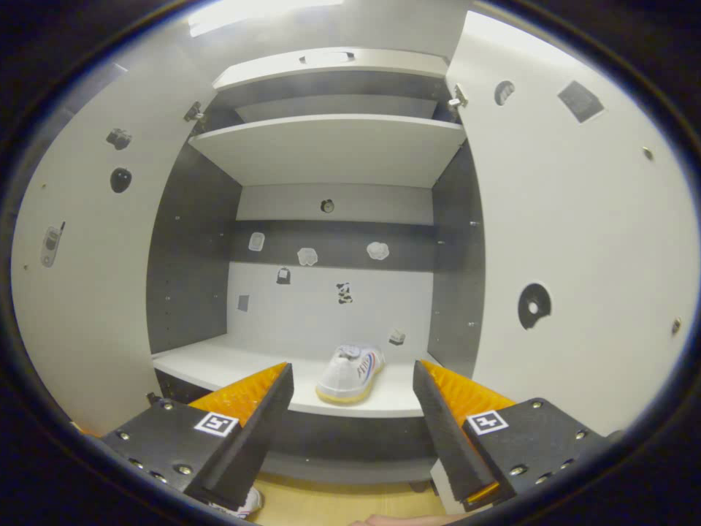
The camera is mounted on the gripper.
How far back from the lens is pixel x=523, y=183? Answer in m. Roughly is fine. ~0.16 m
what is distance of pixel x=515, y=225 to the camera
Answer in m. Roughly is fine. ~0.18 m
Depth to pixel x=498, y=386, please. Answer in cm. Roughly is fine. ~17 cm
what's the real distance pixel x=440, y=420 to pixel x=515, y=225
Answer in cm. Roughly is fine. ~20 cm
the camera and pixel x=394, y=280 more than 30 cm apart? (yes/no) Yes
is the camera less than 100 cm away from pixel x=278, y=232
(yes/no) Yes
